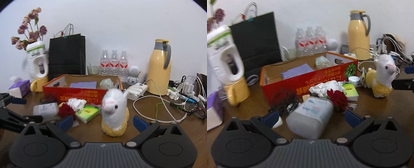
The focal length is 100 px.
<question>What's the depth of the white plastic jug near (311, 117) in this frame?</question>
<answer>around 16.9 centimetres</answer>
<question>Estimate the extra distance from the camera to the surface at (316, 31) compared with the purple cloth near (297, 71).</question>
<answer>around 14.0 centimetres</answer>
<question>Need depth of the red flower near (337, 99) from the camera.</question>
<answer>around 21.3 centimetres</answer>
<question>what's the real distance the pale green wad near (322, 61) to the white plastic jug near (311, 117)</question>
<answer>around 33.2 centimetres</answer>
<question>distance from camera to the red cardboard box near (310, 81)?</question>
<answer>around 29.1 centimetres</answer>
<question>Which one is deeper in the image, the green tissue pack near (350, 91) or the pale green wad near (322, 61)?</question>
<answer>the pale green wad</answer>
